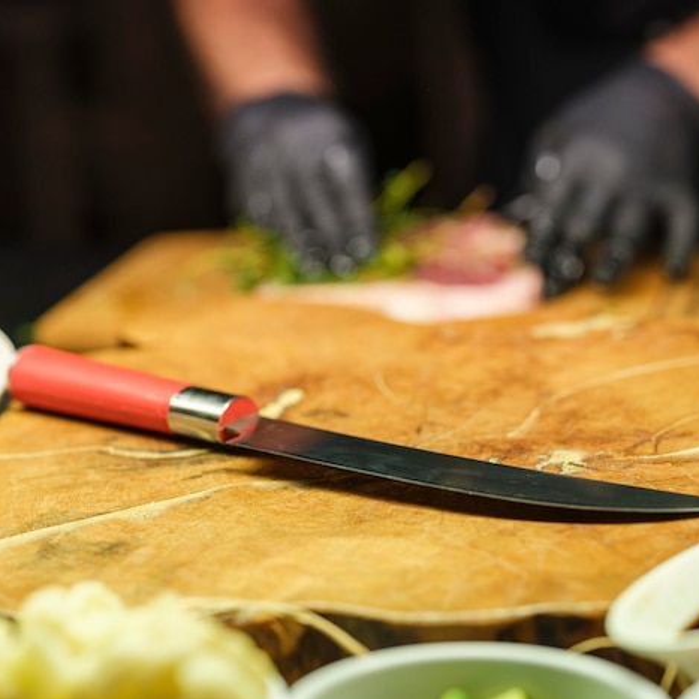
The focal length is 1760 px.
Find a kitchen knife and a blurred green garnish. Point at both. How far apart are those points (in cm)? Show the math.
Kitchen knife: pixel (303, 440), depth ~ 74.3 cm
Blurred green garnish: pixel (285, 264), depth ~ 112.7 cm
Gap across the image ~ 10.1 cm
Depth gap = 112.7 - 74.3 = 38.4 cm
Total distance = sqrt(gap across the image**2 + depth gap**2) = sqrt(10.1**2 + 38.4**2) = 39.7 cm
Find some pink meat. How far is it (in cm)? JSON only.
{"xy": [443, 277], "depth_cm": 110.4}
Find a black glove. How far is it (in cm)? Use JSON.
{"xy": [614, 178], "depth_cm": 108.4}
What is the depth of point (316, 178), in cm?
116.2
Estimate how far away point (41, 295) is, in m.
1.22
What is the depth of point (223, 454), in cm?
76.3
